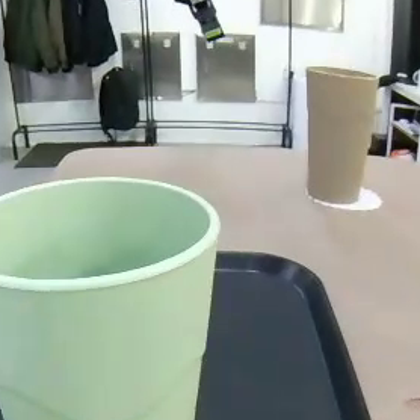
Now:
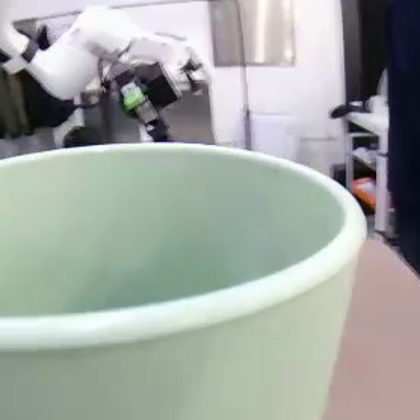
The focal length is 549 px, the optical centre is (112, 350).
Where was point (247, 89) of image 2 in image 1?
[291, 50]
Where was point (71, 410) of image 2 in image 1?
out of view
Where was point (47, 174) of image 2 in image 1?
moved
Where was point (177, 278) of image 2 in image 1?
out of view
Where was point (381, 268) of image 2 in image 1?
out of view
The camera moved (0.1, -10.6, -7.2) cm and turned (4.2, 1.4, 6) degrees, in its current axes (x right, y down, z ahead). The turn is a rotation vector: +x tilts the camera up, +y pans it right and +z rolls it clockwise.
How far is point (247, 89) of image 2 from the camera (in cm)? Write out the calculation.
In image 1: (291, 50)
Lens distortion: too large to triangulate
Estimated depth ≈ 365.4 cm
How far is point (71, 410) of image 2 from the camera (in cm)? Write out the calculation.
In image 1: out of view, so can't triangulate
Estimated depth ≈ 5.3 cm
